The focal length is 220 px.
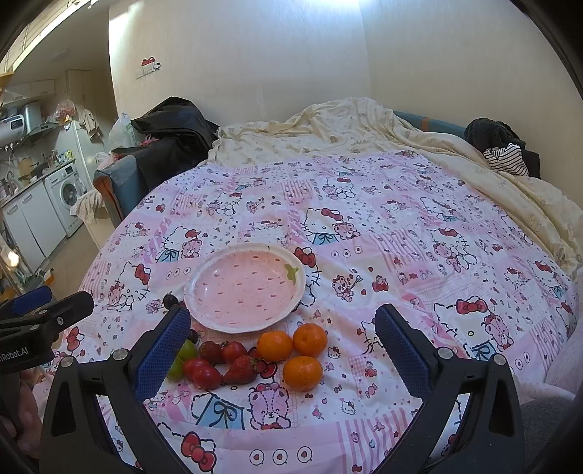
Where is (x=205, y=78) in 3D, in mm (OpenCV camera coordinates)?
(-564, -1202, 1256)

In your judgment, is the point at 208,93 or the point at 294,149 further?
the point at 208,93

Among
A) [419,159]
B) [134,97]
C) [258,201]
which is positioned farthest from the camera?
[134,97]

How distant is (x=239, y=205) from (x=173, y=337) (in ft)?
1.743

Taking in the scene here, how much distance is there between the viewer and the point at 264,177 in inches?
30.52

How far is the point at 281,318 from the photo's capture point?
28.7 centimetres

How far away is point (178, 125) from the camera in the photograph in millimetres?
1062

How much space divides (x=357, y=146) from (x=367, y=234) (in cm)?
82.9

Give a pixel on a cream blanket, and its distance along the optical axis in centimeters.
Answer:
(346, 128), 126.4 centimeters

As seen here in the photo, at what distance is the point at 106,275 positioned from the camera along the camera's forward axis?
366 millimetres

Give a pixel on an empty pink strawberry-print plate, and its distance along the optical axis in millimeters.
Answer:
(245,288), 370 millimeters

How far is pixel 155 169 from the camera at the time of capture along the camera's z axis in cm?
74.9

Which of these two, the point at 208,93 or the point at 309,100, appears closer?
the point at 208,93

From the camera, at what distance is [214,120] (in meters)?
1.450

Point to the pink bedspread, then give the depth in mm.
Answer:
[401,237], 394 mm

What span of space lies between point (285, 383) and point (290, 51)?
1.886 m

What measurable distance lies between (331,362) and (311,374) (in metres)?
0.043

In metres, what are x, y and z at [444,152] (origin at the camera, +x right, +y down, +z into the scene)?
(0.673, -0.373, 0.699)

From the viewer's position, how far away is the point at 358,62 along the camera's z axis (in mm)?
1296

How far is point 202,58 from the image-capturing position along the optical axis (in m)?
1.158
